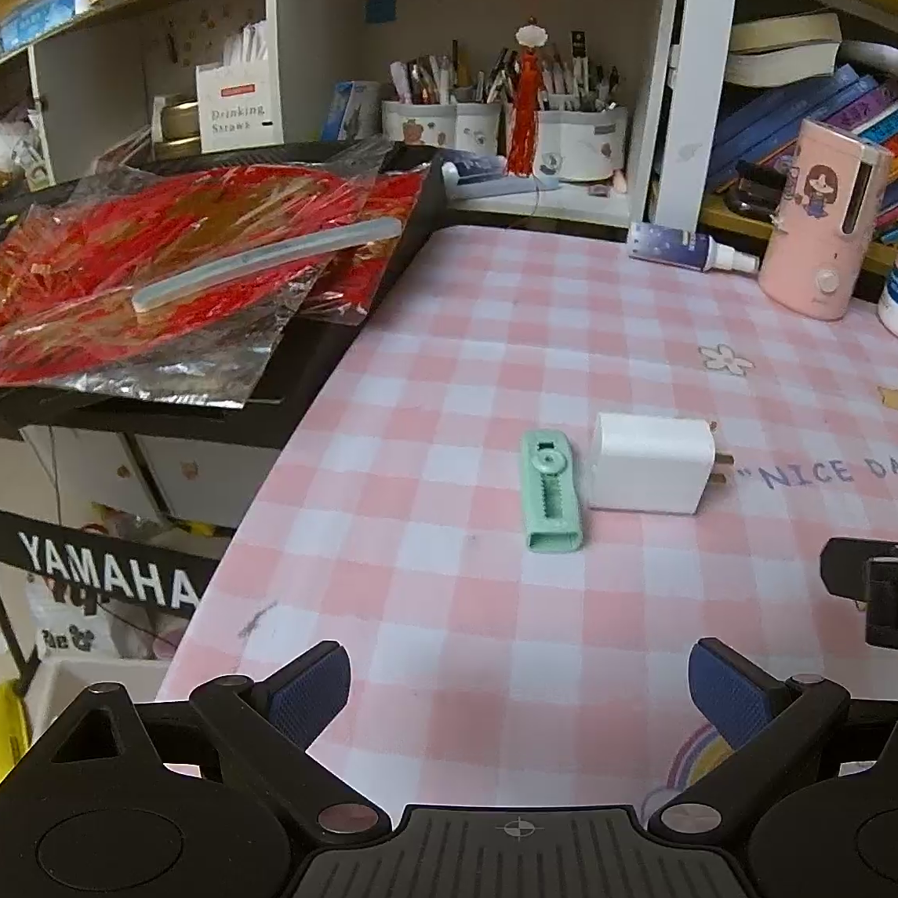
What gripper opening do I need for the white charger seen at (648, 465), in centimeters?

5.6 cm, roughly.

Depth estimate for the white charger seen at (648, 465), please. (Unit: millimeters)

It's 254 mm away.

